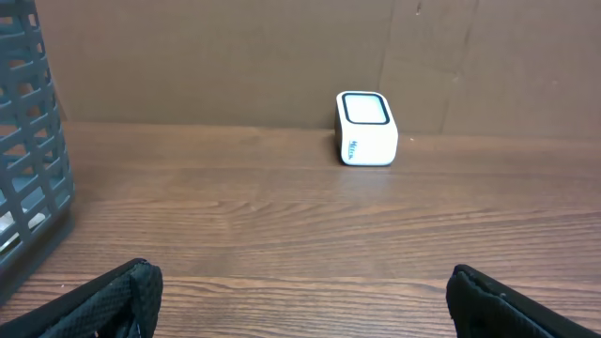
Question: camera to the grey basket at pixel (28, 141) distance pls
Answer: about 25.2 cm

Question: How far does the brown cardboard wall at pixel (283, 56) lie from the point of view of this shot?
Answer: about 56.4 cm

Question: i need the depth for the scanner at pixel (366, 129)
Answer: about 47.2 cm

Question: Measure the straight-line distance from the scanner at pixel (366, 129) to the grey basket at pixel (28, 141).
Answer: about 39.7 cm

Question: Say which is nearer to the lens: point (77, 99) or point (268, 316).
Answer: point (268, 316)

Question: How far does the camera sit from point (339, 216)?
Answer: about 37.9 cm

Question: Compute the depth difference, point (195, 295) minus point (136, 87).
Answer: about -32.1 cm

